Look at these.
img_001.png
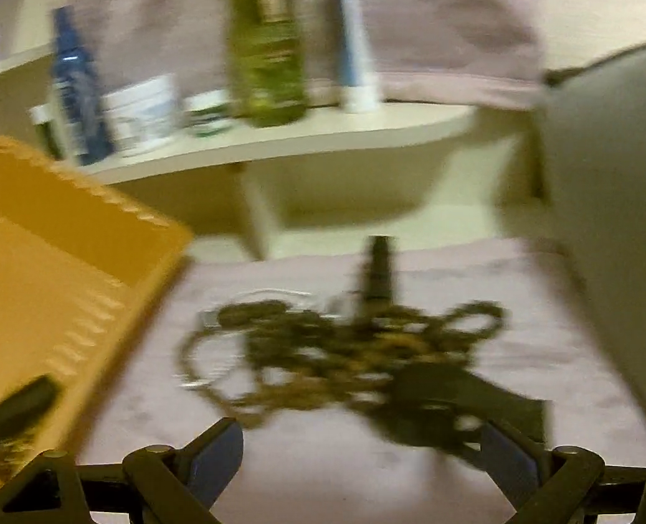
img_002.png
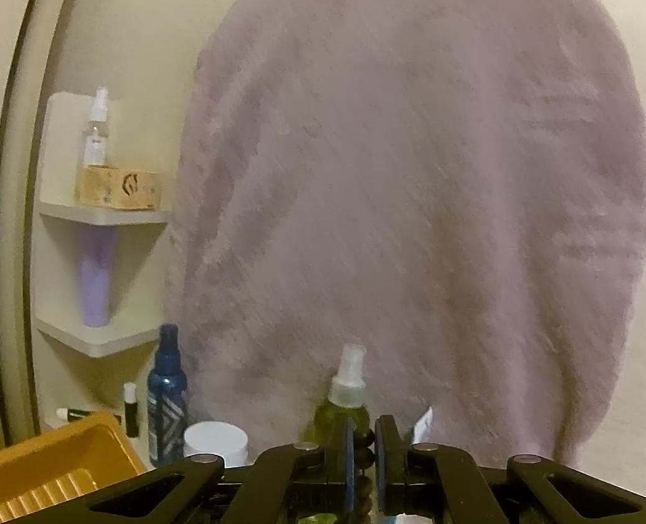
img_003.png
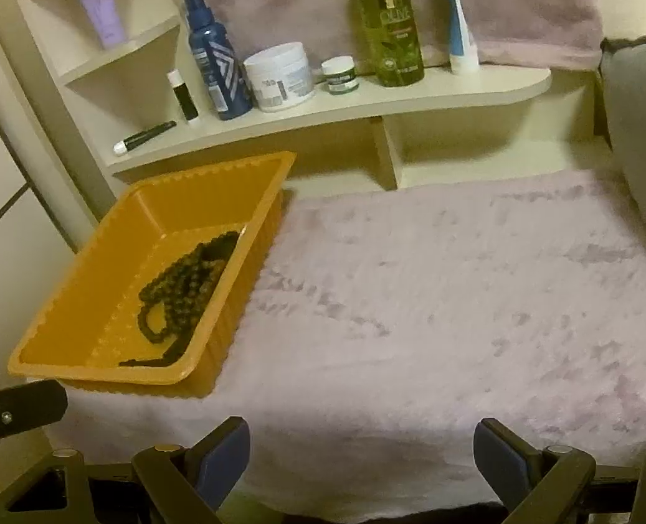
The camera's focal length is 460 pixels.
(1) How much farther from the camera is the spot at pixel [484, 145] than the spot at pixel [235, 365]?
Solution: From the viewpoint, the spot at pixel [484, 145] is farther than the spot at pixel [235, 365] by approximately 0.155 m.
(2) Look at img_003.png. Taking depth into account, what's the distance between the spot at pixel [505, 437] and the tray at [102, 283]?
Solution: Between the spot at pixel [505, 437] and the tray at [102, 283], the distance is 0.428 m.
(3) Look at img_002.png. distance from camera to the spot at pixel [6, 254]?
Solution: Along the camera's viewing axis, the spot at pixel [6, 254] is 0.562 m out.
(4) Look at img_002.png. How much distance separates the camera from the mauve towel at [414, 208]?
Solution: Relative to the camera, the mauve towel at [414, 208] sits at a depth of 0.347 m.
